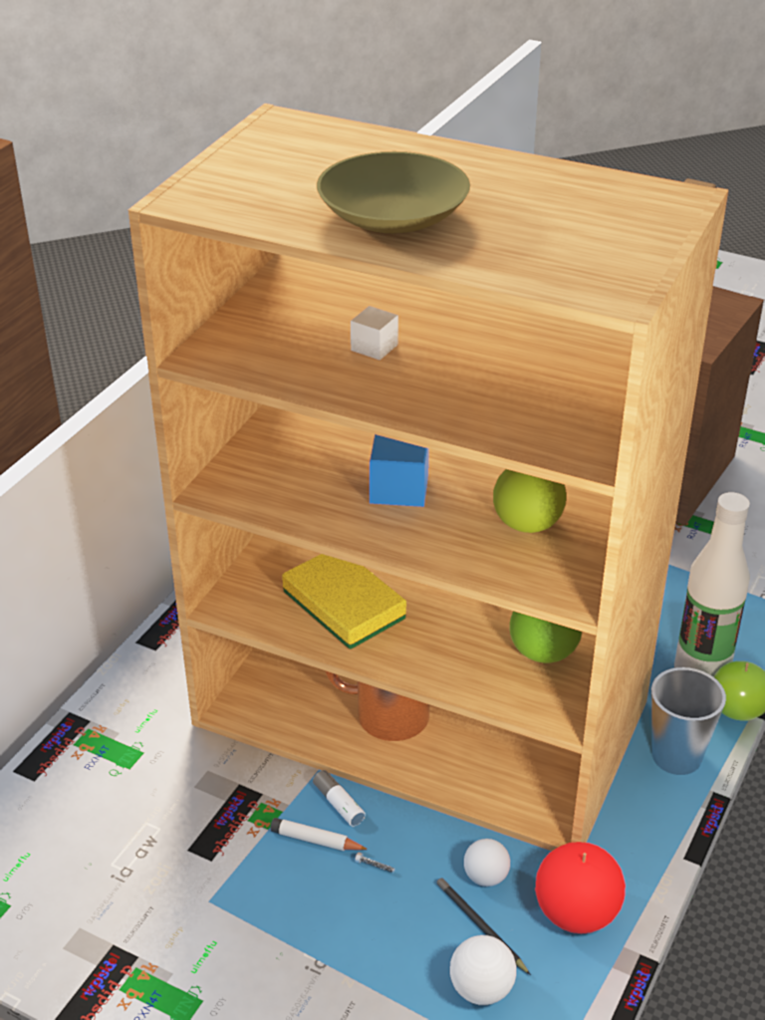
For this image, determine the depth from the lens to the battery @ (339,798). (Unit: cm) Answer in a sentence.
Its depth is about 141cm.
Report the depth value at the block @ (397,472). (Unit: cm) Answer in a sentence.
It's 129cm away.
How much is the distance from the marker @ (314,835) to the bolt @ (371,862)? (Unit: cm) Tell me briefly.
About 6cm, straight-line.
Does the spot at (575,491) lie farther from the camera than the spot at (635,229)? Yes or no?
Yes.
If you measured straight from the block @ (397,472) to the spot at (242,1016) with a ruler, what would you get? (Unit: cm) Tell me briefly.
About 49cm, straight-line.
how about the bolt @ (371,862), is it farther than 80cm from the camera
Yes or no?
Yes.
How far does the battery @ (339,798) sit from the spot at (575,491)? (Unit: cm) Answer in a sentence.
I get 38cm.
